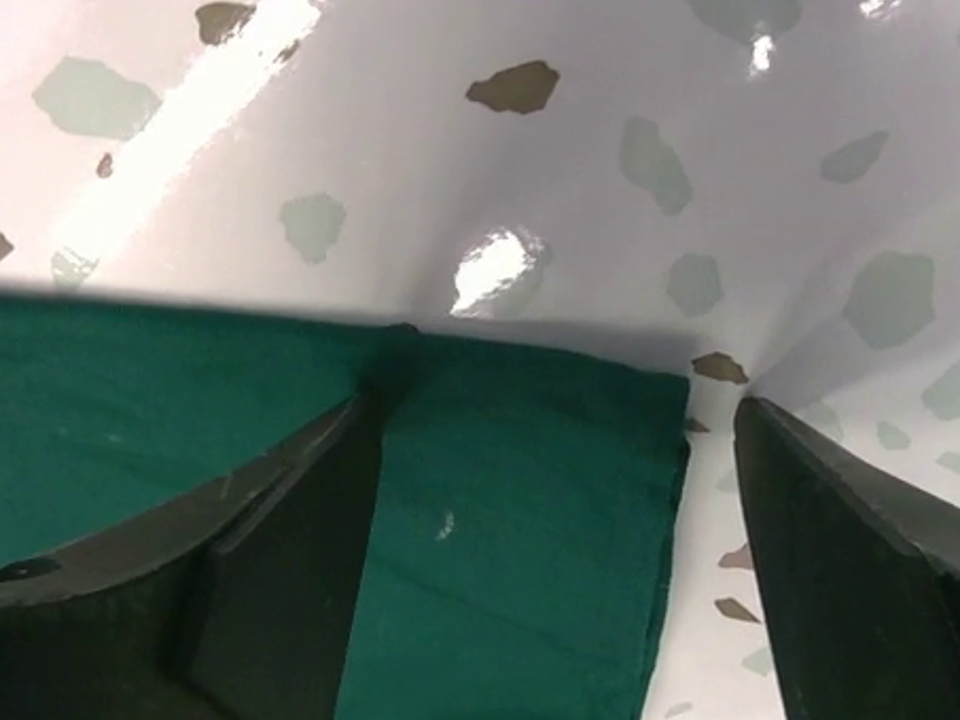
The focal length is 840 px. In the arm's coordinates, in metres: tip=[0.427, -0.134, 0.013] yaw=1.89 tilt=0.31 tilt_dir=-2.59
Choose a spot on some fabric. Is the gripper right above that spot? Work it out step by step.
Fabric: pixel (34, 420)
Going straight down, the gripper lands at: (557, 408)
Offset right in the image: about -0.103 m
Offset up in the image: about -0.008 m
Image right, in the arm's axes = (cos(yaw), sin(yaw)) = (cos(1.89), sin(1.89)) = (-0.314, 0.949)
Image up, in the arm's axes = (-sin(yaw), cos(yaw)) = (-0.949, -0.314)
Move = offset right * image right + offset up * image up = -0.103 * (-0.314, 0.949) + (-0.008) * (-0.949, -0.314) = (0.040, -0.095) m
New position = tip + move = (0.427, -0.134) + (0.040, -0.095) = (0.467, -0.229) m
Distance to move = sqrt(0.040^2 + (-0.095)^2) = 0.103 m
Lined up (within 0.02 m)? 0.103 >= 0.02, so no
